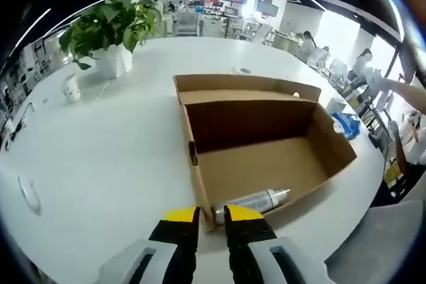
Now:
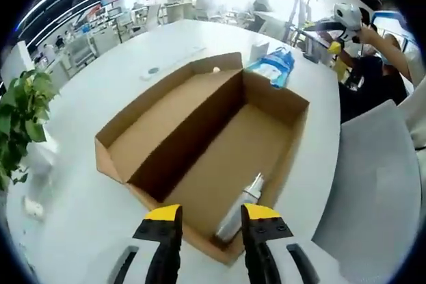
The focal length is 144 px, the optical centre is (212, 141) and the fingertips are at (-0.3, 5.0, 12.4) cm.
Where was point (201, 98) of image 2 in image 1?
[275, 97]
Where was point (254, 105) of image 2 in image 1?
[308, 140]
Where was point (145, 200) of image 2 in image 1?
[189, 132]
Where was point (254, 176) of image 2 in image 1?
[282, 189]
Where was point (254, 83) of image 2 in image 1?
[321, 119]
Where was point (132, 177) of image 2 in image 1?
[190, 105]
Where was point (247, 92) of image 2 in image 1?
[310, 126]
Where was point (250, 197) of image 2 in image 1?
[269, 200]
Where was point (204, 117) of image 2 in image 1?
[268, 114]
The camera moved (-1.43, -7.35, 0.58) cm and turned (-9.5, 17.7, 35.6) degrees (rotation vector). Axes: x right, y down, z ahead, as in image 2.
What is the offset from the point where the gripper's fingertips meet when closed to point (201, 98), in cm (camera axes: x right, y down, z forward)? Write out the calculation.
Same point in image 1: (275, 97)
Lens distortion: too large to triangulate
Depth ≈ 22.2 cm
Right of the camera ≈ -1.8 cm
Down from the camera ≈ -6.8 cm
From the fingertips = (right, down, depth) - fingertips = (-1.8, -6.8, 22.2) - (-0.3, 5.0, 12.4) = (-1.5, -11.8, 9.8) cm
Would closing now pinch that exact spot? no
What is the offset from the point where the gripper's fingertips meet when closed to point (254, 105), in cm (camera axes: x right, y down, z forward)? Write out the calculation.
Same point in image 1: (308, 140)
Lens distortion: too large to triangulate
Depth ≈ 32.3 cm
Right of the camera ≈ 9.7 cm
Down from the camera ≈ -8.4 cm
From the fingertips = (right, down, depth) - fingertips = (9.7, -8.4, 32.3) - (-0.3, 5.0, 12.4) = (10.0, -13.4, 19.9) cm
Would closing now pinch that exact spot? no
